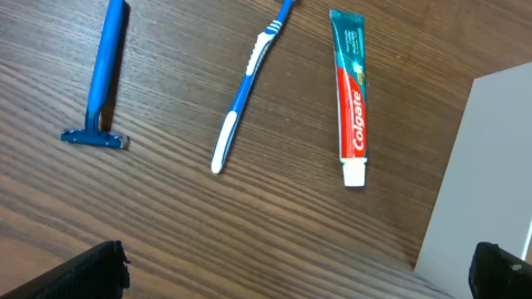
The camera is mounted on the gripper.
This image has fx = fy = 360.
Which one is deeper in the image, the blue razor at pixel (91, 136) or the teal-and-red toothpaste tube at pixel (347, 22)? the teal-and-red toothpaste tube
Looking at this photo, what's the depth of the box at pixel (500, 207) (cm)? 24.6 cm
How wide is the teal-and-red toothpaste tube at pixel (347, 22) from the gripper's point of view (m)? 0.022 m
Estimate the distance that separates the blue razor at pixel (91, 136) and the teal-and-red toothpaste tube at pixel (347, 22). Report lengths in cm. 21.4 cm
